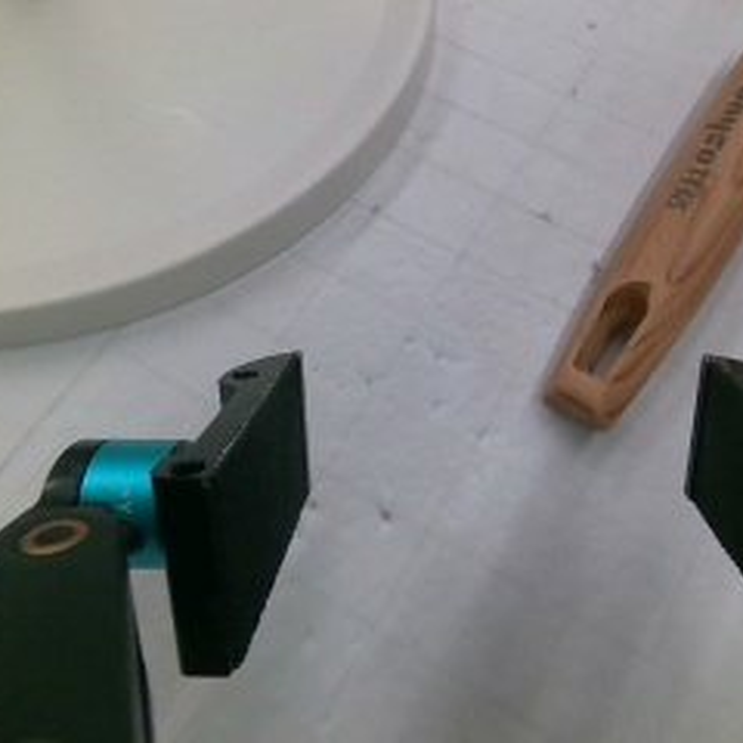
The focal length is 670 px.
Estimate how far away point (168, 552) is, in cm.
7.0
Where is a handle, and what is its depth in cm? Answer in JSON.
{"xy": [707, 196], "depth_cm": 14.3}
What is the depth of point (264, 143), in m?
0.155
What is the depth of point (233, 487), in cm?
7.5
